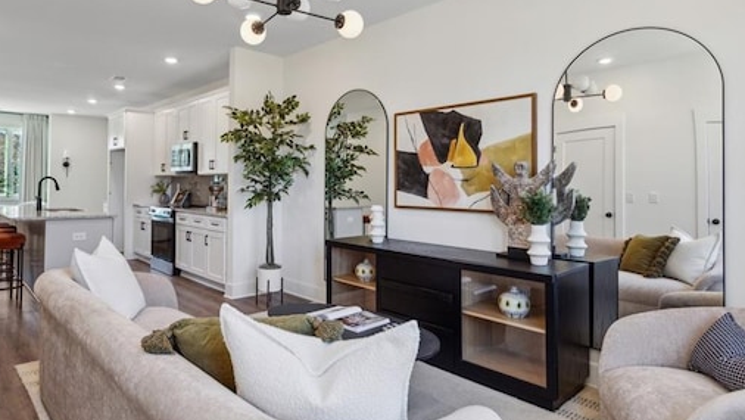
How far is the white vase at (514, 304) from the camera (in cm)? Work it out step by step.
Opposite edges: (497, 302), (530, 302)
Physical size: about 19.9 cm
Size in the image = 530 - 497 = 33 px
Focal length: about 450 px
Depth = focal length * physical size / size in the image = 450 * 19.9 / 33 = 271.4 cm
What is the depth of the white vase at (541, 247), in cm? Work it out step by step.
Opposite edges: (538, 224), (540, 266)
Physical size: about 24.8 cm
Size in the image = sqrt((540 - 538)^2 + (266 - 224)^2) = 42 px
Depth = focal length * physical size / size in the image = 450 * 24.8 / 42 = 265.7 cm
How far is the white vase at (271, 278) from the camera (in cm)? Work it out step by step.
Opposite edges: (268, 264), (268, 294)
Physical size: about 30.7 cm
Size in the image = 294 - 264 = 30 px
Depth = focal length * physical size / size in the image = 450 * 30.7 / 30 = 460.5 cm
